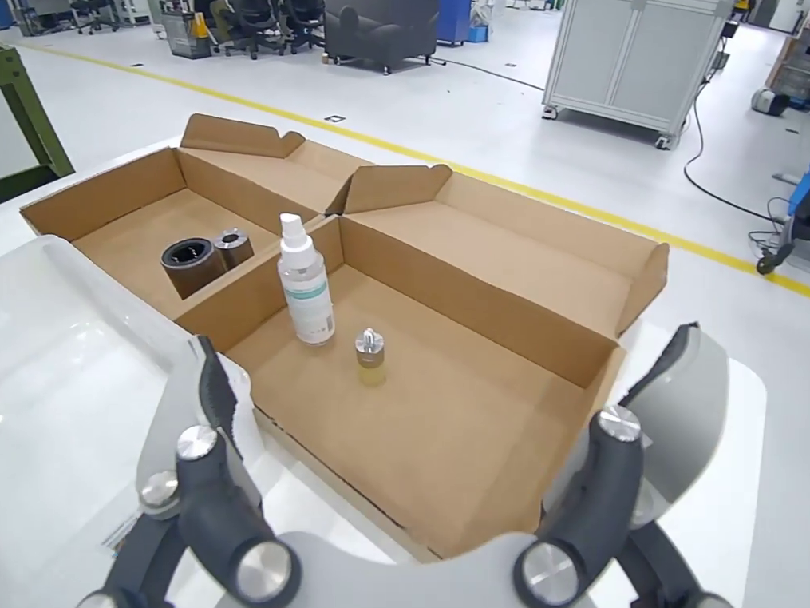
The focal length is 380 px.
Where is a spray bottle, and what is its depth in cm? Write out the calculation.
Location: (305, 287)
Edges: (282, 283), (326, 274)
Span in the image = sqrt((326 - 282)^2 + (283 - 274)^2) = 45 px
True span ≈ 3.9 cm
Distance = focal length * true span / span in the image = 380 * 3.9 / 45 = 32.9 cm
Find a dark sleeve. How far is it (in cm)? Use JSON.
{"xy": [186, 264], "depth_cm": 36.5}
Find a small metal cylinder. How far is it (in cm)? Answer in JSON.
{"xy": [235, 246], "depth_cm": 41.4}
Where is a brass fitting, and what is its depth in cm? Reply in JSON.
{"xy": [372, 359], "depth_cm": 34.3}
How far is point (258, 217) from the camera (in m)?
0.510
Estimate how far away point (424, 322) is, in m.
0.411
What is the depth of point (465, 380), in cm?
36.3
